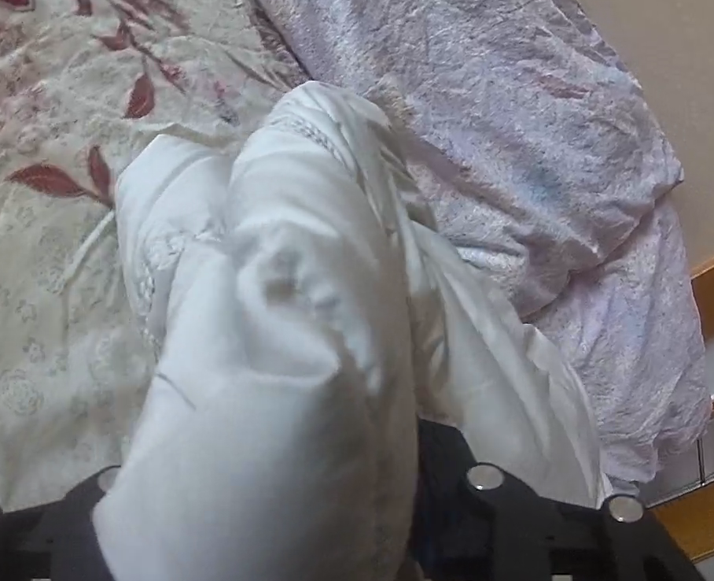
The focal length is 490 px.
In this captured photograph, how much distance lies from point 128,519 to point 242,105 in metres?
0.284

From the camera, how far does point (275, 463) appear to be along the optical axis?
6.8 centimetres

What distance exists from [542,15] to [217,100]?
37.9 cm

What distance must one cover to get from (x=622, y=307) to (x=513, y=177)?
25.9 cm

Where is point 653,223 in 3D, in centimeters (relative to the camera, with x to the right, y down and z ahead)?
(41.2, -8.6, 57.1)

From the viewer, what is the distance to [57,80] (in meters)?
0.166

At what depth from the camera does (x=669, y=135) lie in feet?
1.907

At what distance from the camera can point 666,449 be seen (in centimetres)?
75.7

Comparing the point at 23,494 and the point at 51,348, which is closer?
the point at 23,494

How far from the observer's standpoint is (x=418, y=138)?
43.6 cm

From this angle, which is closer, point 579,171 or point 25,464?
point 25,464

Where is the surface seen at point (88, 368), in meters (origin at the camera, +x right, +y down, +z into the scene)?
(-0.087, 0.026, 0.138)

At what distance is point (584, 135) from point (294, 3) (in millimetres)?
339

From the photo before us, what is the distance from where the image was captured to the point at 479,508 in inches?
3.20

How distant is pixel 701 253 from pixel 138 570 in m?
0.886

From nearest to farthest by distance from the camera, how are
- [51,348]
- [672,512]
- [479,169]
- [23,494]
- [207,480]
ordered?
1. [207,480]
2. [23,494]
3. [51,348]
4. [479,169]
5. [672,512]

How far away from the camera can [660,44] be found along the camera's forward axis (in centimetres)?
51.2

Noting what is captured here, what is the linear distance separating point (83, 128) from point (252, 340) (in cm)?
15.4

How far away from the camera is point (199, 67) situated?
0.271 metres

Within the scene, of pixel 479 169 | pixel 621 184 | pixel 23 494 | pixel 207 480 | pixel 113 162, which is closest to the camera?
pixel 207 480

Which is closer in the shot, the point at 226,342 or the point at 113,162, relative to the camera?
the point at 226,342

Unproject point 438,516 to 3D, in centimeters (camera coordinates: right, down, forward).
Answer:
(1.6, 4.3, 8.4)

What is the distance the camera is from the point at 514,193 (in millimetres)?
474
